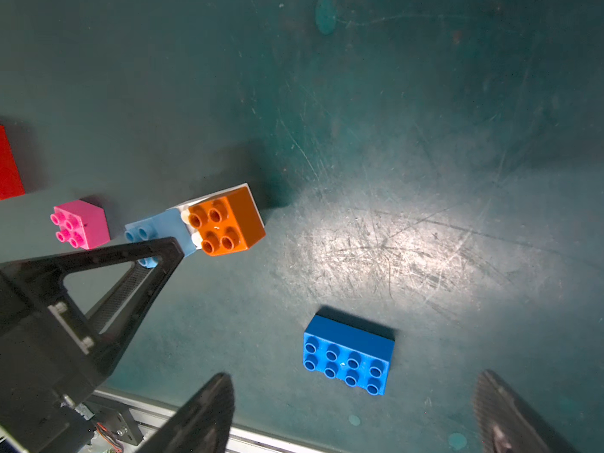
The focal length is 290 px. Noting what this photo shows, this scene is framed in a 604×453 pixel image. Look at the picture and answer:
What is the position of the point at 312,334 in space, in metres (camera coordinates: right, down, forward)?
(0.009, 0.073, 0.210)

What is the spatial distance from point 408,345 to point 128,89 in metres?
0.266

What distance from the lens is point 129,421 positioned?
1.451 ft

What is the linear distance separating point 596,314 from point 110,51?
34.6cm

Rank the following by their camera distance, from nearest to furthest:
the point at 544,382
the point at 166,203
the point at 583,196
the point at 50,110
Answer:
the point at 583,196
the point at 544,382
the point at 166,203
the point at 50,110

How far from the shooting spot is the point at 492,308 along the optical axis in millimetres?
160

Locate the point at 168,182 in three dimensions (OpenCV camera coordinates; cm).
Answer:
(-10.3, -3.3, 24.7)

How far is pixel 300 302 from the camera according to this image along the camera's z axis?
0.230 meters

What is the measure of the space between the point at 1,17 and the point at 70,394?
281mm

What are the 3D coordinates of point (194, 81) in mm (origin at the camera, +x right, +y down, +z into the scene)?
(-69, -89, 203)

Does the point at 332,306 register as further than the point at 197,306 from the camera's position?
No

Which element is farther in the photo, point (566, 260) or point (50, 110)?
point (50, 110)

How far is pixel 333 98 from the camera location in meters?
0.163

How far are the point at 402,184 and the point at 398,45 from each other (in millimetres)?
66

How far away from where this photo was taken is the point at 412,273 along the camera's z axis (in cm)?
17.7

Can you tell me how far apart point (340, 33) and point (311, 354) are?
7.68 inches

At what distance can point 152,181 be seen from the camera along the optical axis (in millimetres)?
256

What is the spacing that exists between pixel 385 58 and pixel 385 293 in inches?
5.22

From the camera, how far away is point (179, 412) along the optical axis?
8.2cm

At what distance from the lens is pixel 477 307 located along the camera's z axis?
0.540 feet

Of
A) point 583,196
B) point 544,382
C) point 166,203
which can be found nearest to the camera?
point 583,196

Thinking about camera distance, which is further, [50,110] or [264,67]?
[50,110]

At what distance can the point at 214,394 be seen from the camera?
0.298ft
